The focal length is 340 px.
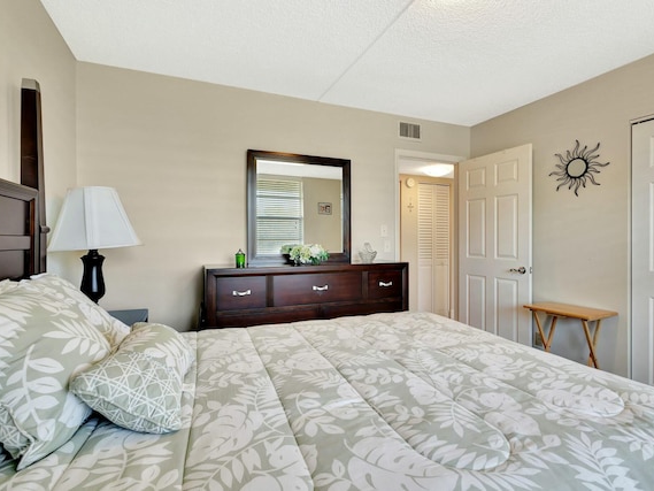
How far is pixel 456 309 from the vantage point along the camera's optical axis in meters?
3.92

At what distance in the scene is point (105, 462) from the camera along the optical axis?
28.5 inches

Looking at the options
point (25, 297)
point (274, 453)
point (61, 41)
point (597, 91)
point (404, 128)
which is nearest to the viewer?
point (274, 453)

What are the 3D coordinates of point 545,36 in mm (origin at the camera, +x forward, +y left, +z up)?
(2124, -1399, 1337)

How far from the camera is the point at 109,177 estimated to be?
2649 millimetres

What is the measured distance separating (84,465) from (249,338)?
3.08 feet

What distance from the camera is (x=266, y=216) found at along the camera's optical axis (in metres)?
3.03

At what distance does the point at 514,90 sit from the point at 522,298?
1.88 meters

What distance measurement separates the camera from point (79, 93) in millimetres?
2575

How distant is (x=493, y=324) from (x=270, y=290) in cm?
232

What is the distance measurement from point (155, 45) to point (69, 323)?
2.17 meters

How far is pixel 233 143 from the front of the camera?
295 centimetres

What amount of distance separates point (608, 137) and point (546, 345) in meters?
1.76

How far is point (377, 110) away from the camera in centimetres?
342

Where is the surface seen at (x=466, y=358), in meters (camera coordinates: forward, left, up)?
(1.31, -0.55, -0.44)

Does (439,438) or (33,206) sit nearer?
(439,438)

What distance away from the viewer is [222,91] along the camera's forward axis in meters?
2.92

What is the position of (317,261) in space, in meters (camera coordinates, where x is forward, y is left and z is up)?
(2.98, 0.08, -0.14)

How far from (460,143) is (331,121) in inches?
62.2

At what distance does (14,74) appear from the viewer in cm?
166

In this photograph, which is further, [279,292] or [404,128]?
[404,128]

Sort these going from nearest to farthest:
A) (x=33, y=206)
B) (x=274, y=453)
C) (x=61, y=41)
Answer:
(x=274, y=453) < (x=33, y=206) < (x=61, y=41)

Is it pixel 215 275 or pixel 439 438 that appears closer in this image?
pixel 439 438
